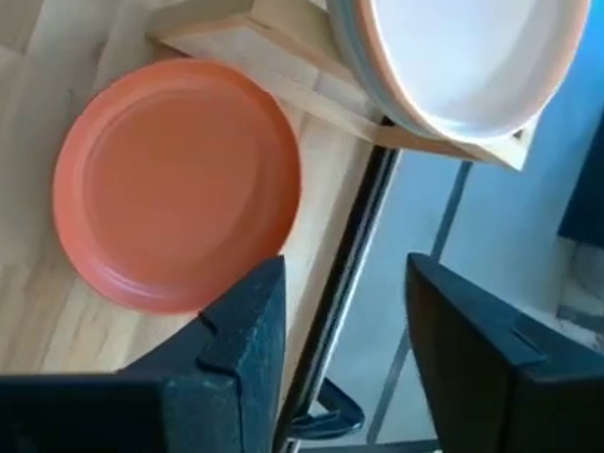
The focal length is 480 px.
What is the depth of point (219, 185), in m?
0.402
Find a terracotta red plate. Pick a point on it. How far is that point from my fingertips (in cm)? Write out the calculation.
Where the fingertips would meet: at (351, 274), depth ≈ 10.9 cm
Terracotta red plate: at (178, 185), depth ≈ 38.1 cm
Ahead = object depth − fingertip depth = 38.1 − 10.9 = 27.2 cm
Right of the fingertips ≈ -11.1 cm
Down from the fingertips ≈ -2.4 cm
Total distance = √(ahead² + right² + down²) = √(27.2² + (-11.1)² + (-2.4)²) = 29.5 cm
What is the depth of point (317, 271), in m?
0.495
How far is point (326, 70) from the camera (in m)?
0.269
